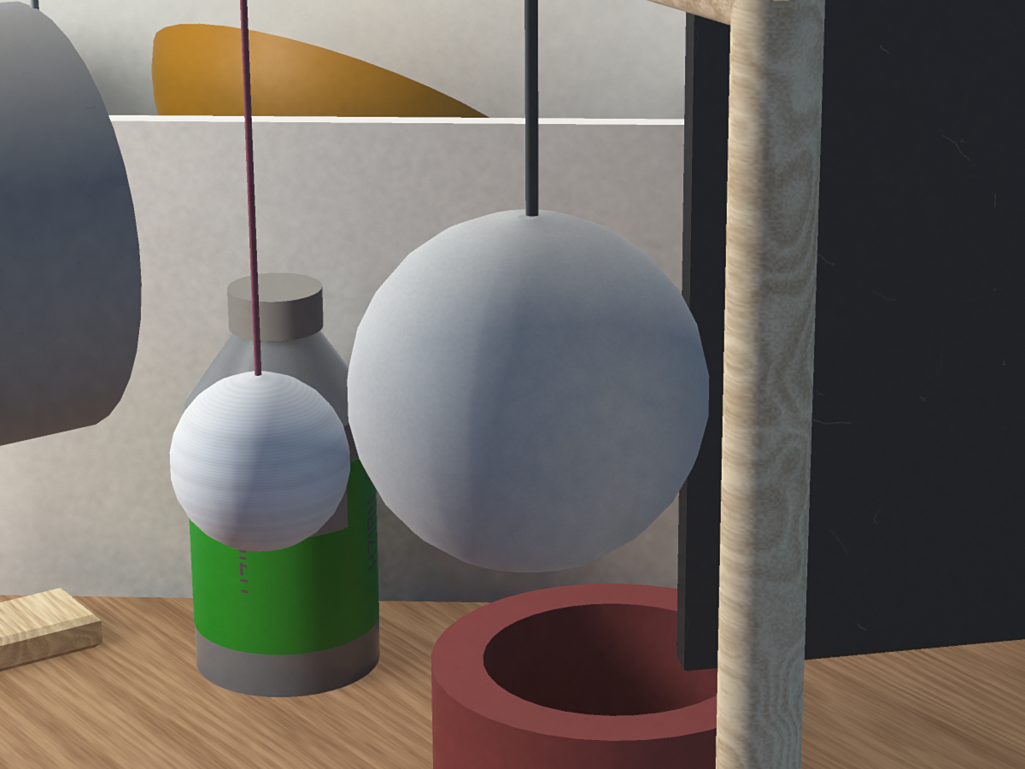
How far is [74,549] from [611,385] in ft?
1.699

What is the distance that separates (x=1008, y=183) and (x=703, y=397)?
0.757 feet

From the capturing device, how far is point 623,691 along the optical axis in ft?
2.850

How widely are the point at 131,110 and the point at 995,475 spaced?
1.787ft

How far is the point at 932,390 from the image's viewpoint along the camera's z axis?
0.732 meters

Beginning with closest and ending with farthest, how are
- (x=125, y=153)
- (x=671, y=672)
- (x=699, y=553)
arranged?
(x=699, y=553) < (x=671, y=672) < (x=125, y=153)

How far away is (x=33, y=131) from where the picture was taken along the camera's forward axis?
65.3cm

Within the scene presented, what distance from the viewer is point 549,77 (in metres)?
1.172

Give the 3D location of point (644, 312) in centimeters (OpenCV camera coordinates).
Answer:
(2.3, -1.3, 50.0)

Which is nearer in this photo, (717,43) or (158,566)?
(717,43)

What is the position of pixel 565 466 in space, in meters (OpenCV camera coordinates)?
(0.009, 0.014, 0.492)

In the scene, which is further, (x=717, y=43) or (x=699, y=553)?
(x=699, y=553)

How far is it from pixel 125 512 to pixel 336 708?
4.77 inches

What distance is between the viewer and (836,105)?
701mm

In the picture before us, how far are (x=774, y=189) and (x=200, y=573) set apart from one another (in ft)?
1.628

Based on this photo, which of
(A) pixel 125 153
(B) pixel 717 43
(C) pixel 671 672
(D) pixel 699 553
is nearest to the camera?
(B) pixel 717 43

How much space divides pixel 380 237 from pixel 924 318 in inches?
10.21

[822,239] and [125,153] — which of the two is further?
[125,153]

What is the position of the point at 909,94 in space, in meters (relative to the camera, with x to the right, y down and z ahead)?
(0.099, -0.072, 0.704)

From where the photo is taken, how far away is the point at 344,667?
2.997 ft

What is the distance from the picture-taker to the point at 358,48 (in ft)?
3.846

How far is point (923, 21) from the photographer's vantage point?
698 mm

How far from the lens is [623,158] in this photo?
0.921 m
